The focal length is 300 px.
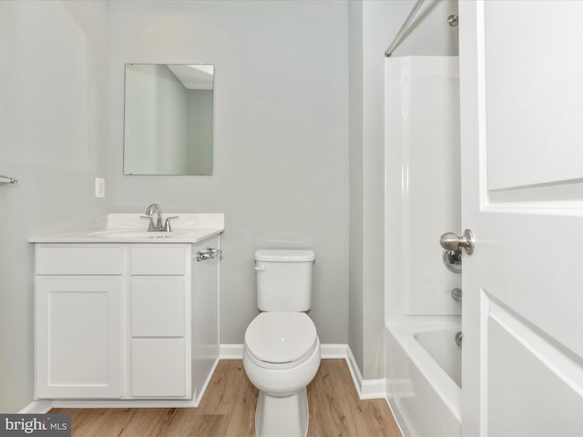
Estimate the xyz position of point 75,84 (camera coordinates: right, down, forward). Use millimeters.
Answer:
(-1213, -753, 1683)

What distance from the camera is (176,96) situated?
2.03m

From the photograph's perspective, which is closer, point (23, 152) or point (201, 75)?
point (23, 152)

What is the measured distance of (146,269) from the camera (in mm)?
1381

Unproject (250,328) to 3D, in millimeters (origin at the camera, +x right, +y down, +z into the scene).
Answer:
(-203, 538, 1471)

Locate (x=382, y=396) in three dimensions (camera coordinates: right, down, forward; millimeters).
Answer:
(477, 937, 1580)

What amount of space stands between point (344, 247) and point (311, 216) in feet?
1.00

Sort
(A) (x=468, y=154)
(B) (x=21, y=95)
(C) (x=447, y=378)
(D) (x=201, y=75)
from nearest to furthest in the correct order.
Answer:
(A) (x=468, y=154) → (C) (x=447, y=378) → (B) (x=21, y=95) → (D) (x=201, y=75)

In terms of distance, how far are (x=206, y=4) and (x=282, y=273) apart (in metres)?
1.85

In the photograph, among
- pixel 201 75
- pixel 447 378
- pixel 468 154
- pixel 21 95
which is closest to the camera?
pixel 468 154

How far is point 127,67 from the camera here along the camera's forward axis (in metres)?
2.00

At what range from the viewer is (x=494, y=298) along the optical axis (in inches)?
24.7

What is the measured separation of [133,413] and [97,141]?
1.55 meters

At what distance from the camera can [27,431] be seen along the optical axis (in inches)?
44.6

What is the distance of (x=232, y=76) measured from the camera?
2016 mm

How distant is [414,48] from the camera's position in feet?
5.57

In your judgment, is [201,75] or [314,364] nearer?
[314,364]

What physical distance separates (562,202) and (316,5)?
6.94ft

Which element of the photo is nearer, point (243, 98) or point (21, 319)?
point (21, 319)

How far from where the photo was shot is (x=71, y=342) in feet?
4.52

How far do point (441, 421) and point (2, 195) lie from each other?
1.89 metres

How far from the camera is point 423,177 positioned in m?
1.64

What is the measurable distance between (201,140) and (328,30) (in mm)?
1129
